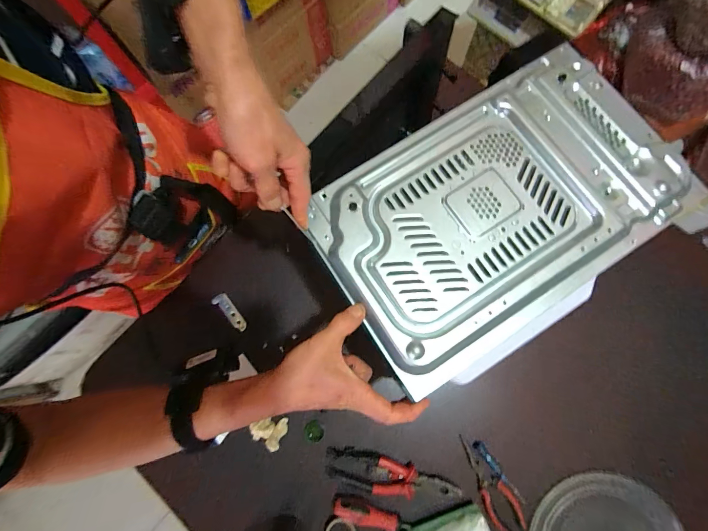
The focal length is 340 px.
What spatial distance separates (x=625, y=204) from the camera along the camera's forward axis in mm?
388

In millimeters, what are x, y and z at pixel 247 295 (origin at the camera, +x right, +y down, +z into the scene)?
(-194, 55, 615)

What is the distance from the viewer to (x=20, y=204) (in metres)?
0.23

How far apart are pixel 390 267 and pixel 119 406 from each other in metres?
0.33

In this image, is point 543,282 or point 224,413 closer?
point 224,413

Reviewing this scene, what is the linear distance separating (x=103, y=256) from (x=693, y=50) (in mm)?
1304

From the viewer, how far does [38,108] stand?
0.23 metres

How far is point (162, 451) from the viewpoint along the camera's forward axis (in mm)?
341

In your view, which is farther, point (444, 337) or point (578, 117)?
point (578, 117)

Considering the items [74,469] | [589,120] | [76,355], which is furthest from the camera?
[76,355]

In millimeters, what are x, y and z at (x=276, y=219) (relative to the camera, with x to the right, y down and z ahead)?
(-144, -85, 625)

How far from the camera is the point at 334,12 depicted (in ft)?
4.40

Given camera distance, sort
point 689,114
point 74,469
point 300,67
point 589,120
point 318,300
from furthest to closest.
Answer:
point 300,67
point 689,114
point 318,300
point 589,120
point 74,469

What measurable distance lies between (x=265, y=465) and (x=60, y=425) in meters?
0.32

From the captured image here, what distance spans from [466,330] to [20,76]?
1.347 ft

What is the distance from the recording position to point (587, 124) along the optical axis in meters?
0.41

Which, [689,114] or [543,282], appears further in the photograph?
[689,114]

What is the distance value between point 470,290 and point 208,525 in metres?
0.57

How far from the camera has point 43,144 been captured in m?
0.24

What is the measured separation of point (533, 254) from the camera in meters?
0.38

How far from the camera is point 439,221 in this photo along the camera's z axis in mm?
382

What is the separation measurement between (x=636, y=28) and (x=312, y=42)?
1.11 metres

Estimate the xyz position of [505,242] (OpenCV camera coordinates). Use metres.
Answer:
(0.169, -0.025, 0.377)
